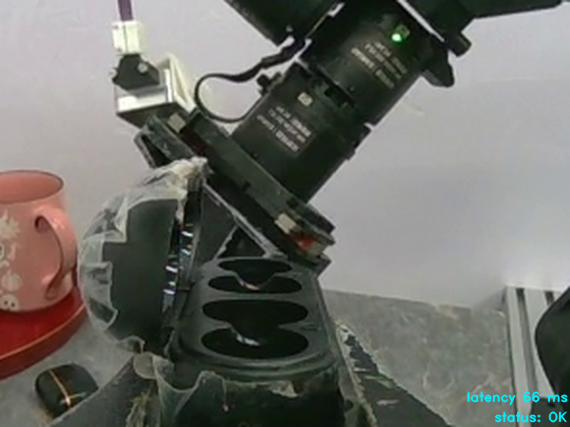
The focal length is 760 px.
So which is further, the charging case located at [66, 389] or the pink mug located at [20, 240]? the pink mug
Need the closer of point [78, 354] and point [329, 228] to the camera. point [329, 228]
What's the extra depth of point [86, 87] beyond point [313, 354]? 709 millimetres
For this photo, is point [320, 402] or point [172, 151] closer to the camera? point [320, 402]
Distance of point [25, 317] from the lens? 716 millimetres
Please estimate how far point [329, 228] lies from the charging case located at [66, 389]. 283 millimetres
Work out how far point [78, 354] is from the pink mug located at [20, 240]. 118 millimetres
